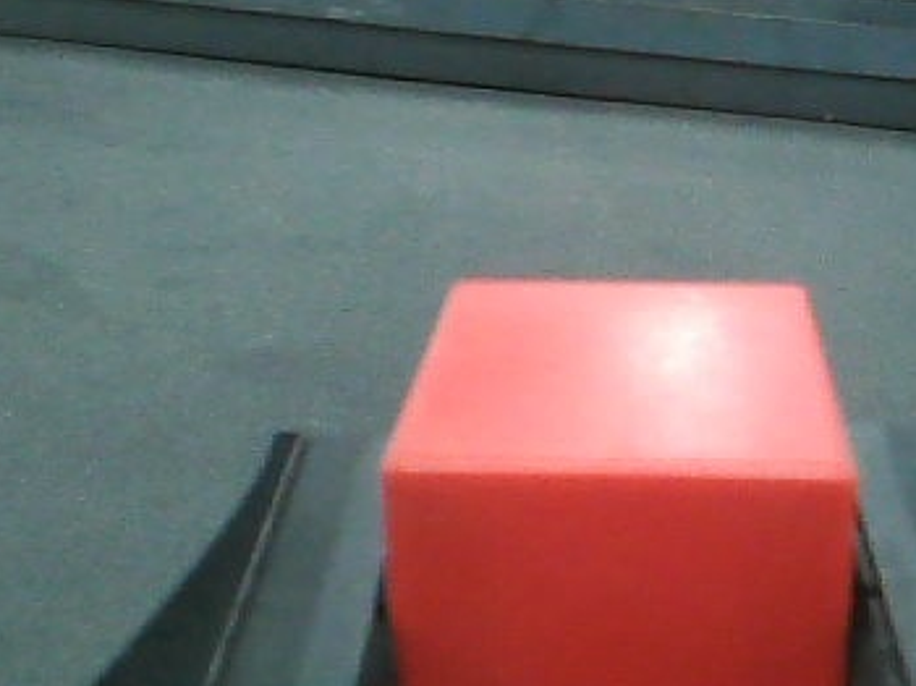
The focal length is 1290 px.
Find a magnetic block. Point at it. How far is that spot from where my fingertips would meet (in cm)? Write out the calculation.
Where the fingertips would meet: pixel (609, 483), depth: about 12.0 cm
Magnetic block: pixel (621, 469), depth: about 8.5 cm
Forward = object depth - fingertip depth = 8.5 - 12.0 = -3.5 cm
Right of the fingertips: about 0.1 cm
Down from the fingertips: about -1.0 cm
Distance = sqrt(forward^2 + right^2 + down^2) = sqrt((-3.5)^2 + 0.1^2 + (-1.0)^2) = 3.6 cm
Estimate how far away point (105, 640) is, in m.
0.401
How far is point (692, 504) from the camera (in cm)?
8.6
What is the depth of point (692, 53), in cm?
96.5
